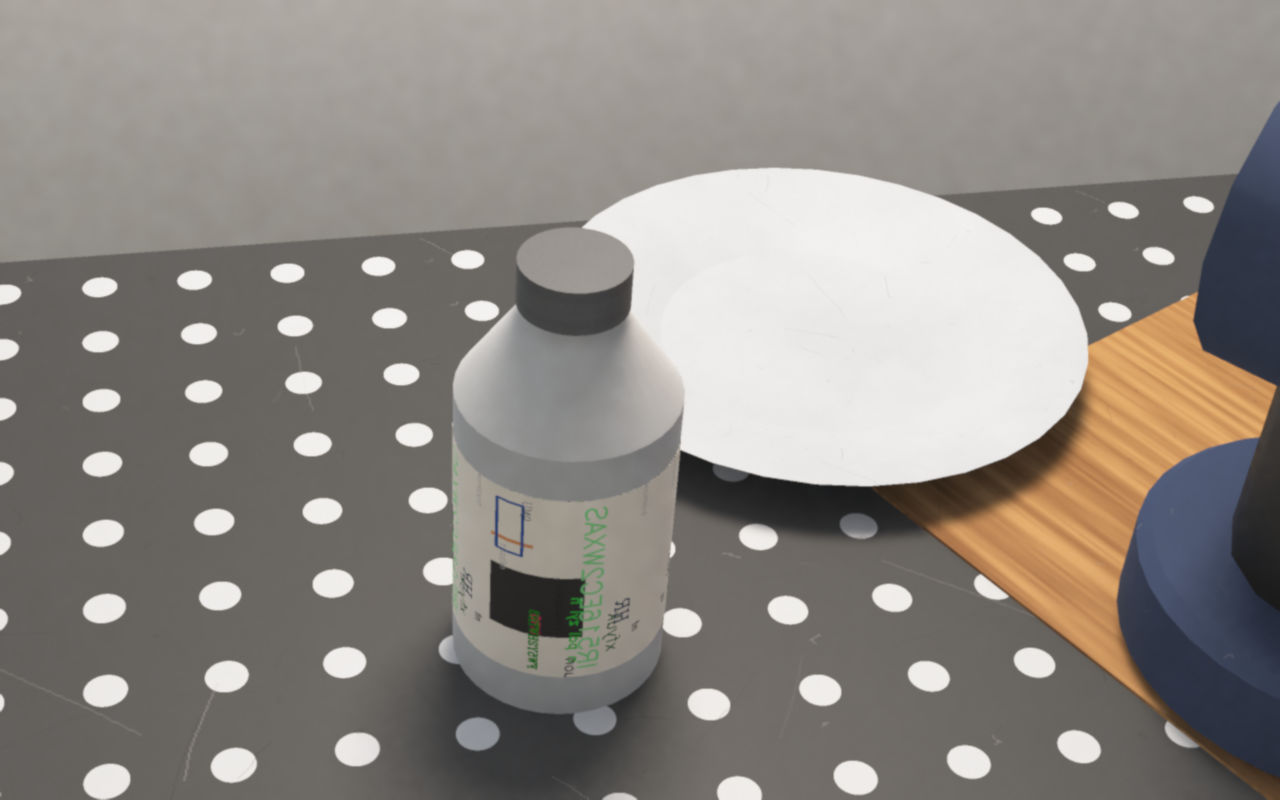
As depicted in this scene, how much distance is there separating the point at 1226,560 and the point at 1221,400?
5.26 inches

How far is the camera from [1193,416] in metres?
0.67

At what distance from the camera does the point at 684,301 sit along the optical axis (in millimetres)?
702

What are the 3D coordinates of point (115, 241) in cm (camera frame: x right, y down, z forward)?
(-28.4, -8.6, 104.2)

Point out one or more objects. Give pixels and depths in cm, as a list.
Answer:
- plate (847, 325): 69.6 cm

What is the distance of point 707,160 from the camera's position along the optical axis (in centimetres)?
109.6

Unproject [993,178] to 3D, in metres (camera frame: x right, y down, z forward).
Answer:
(0.211, -0.132, 1.150)

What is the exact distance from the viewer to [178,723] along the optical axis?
0.54m

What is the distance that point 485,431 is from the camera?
495mm

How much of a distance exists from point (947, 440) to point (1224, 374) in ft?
0.41

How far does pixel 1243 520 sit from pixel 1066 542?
0.07 meters

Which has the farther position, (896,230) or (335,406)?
(896,230)

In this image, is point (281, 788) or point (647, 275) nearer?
point (281, 788)

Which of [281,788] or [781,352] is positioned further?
[781,352]

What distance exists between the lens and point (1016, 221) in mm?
769

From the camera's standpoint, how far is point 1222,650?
0.53 meters

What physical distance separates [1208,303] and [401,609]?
248mm

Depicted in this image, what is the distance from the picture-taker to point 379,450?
2.077 feet
